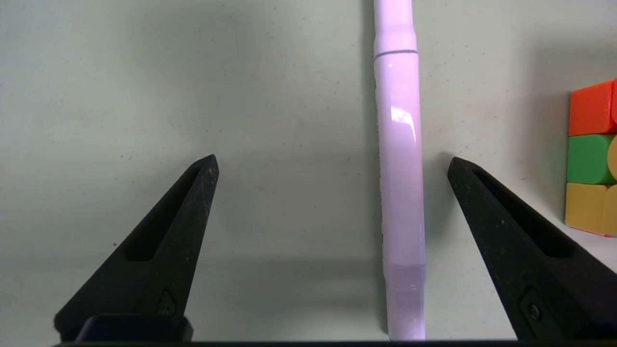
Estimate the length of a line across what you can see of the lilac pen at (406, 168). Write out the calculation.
Actual size ≈ 1.5 cm
Edges: (380, 170), (422, 168)
Size in pixels = √((422 − 380)² + (170 − 168)²) = 42 px
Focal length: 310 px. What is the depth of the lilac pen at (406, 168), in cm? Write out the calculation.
Distance from the camera = focal length × actual size ÷ size in pixels = 310 × 1.5 ÷ 42 = 11.1 cm
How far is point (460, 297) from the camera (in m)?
0.131
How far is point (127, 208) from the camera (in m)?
0.136
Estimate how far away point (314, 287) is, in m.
0.134
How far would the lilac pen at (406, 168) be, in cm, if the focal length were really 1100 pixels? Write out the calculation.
Distance from the camera = focal length × actual size ÷ size in pixels = 1100 × 1.5 ÷ 42 = 39.3 cm
